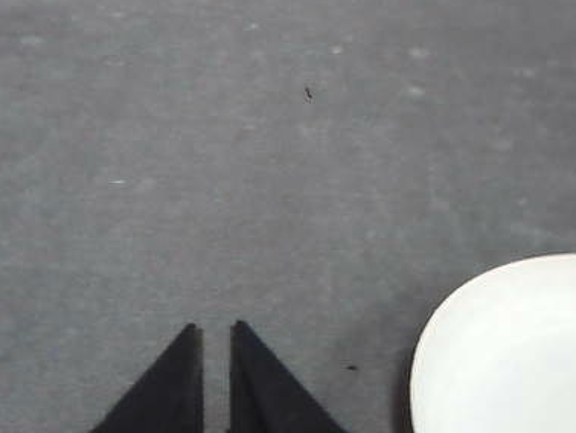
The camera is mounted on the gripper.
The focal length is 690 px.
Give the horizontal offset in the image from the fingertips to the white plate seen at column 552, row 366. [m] right 0.133 meters
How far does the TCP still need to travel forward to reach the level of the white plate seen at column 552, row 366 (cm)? 13.0 centimeters
